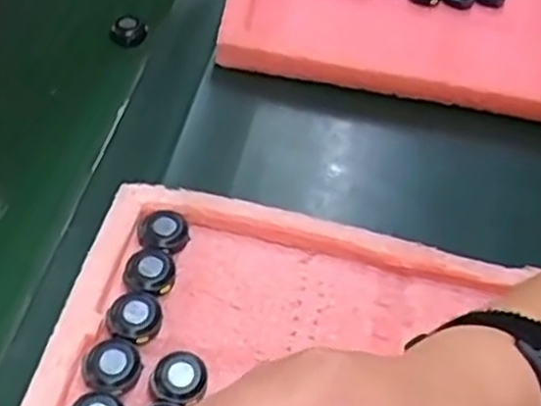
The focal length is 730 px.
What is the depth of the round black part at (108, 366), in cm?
39.8
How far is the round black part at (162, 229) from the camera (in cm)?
46.1
